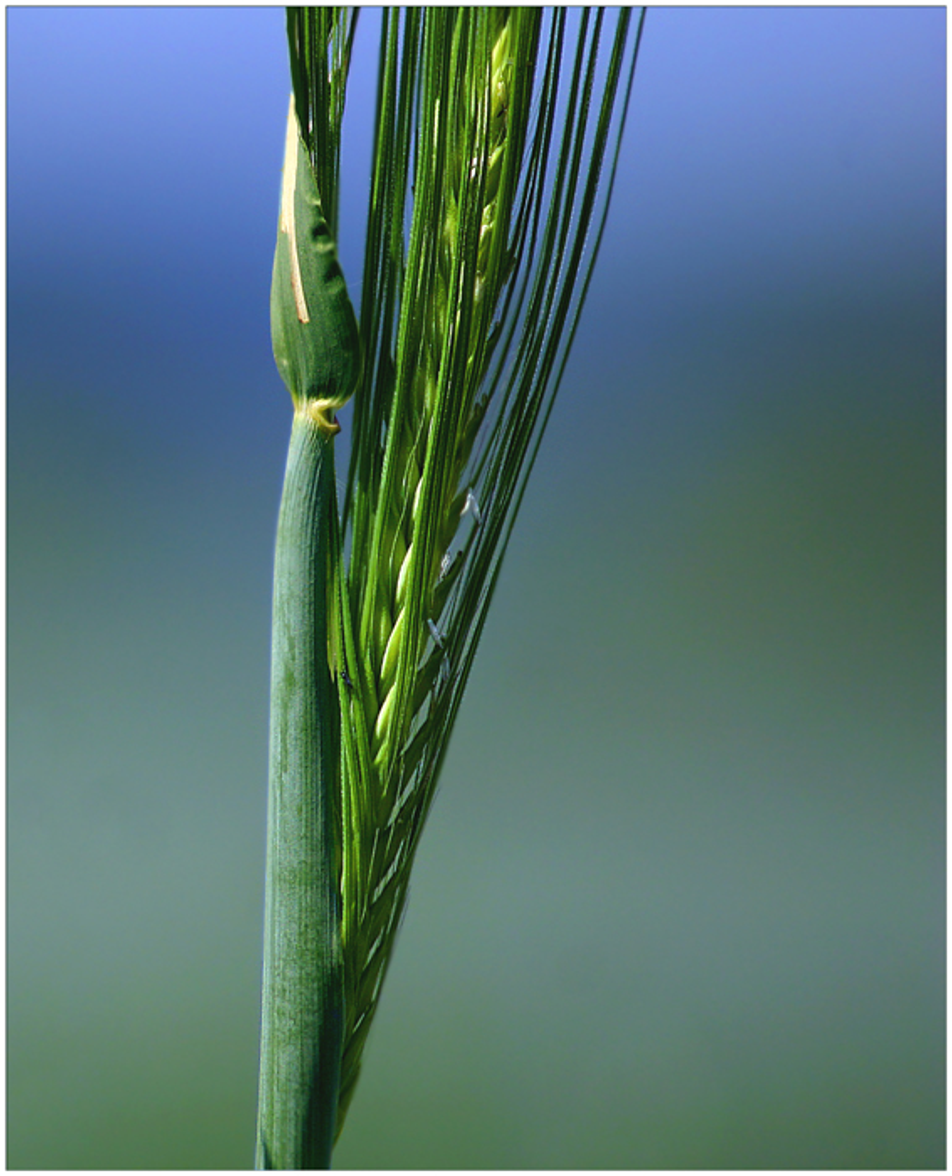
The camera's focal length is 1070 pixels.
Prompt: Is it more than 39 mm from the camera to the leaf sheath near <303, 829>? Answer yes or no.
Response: Yes.

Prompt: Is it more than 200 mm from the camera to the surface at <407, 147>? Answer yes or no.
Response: No.

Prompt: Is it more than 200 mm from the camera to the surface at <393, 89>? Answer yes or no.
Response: No.

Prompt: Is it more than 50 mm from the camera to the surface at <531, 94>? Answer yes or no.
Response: Yes.

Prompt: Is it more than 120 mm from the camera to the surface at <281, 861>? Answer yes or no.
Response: No.

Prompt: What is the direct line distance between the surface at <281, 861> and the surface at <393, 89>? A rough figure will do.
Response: Approximately 6 cm.

